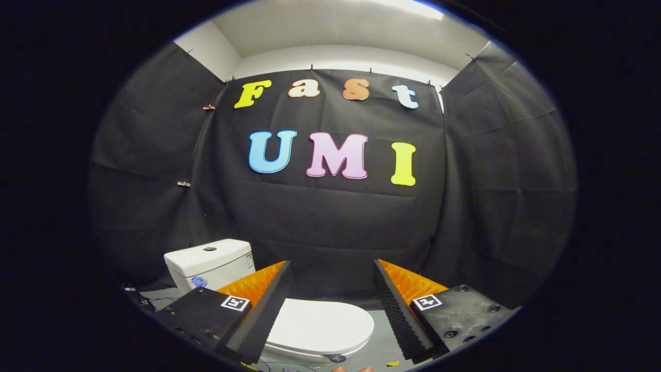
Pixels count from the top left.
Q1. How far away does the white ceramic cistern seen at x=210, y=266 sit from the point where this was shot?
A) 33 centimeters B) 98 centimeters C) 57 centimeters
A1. A)

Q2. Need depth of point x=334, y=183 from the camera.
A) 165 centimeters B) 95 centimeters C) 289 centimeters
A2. B)

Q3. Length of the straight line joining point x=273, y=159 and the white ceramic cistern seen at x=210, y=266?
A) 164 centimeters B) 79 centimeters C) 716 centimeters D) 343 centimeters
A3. B)

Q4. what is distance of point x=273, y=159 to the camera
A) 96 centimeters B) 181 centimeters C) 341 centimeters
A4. A)

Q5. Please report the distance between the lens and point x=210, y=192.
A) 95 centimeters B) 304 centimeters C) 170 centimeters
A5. A)

